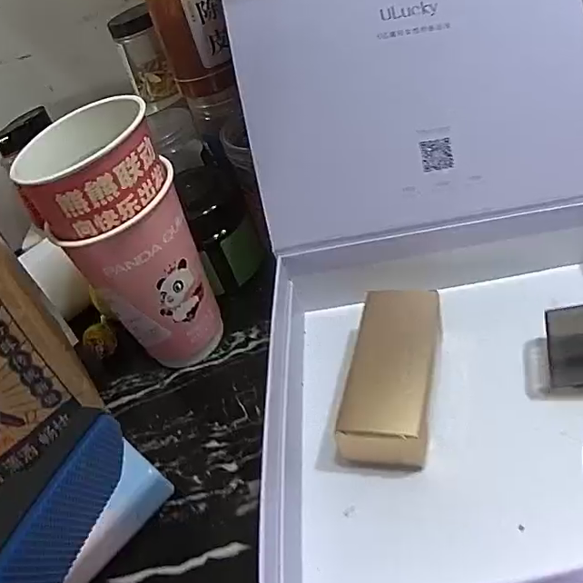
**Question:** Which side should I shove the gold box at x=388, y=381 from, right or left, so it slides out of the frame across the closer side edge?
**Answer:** Left

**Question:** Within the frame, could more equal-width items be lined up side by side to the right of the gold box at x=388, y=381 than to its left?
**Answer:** No

